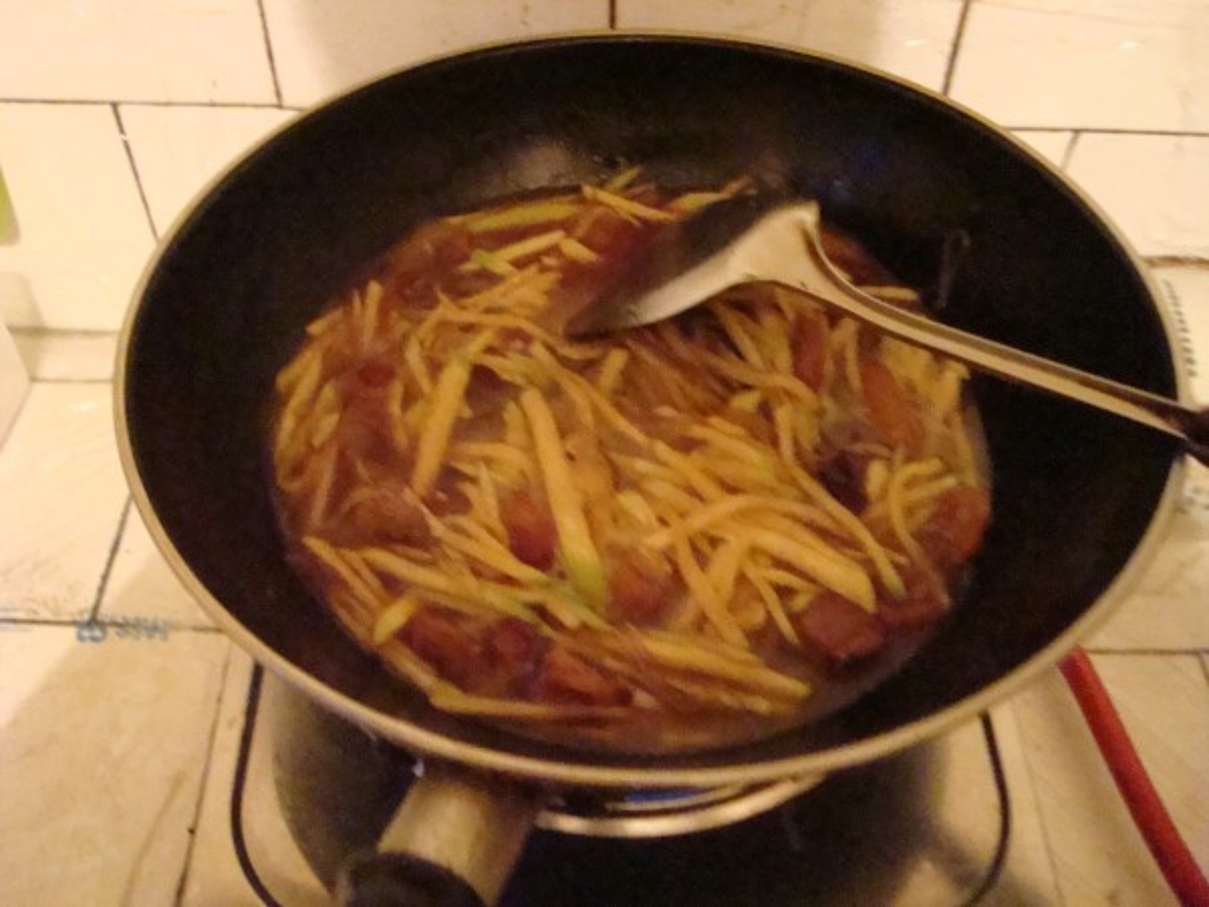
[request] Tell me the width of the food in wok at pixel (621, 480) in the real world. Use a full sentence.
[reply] Width-wise, the food in wok at pixel (621, 480) comes in at 21.8 cm.
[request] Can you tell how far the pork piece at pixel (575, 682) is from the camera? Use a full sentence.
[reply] From where the picture was taken, the pork piece at pixel (575, 682) is about 47.9 cm away.
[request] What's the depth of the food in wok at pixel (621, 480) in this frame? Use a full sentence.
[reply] From the viewpoint of this photo, the food in wok at pixel (621, 480) is 51.9 cm away.
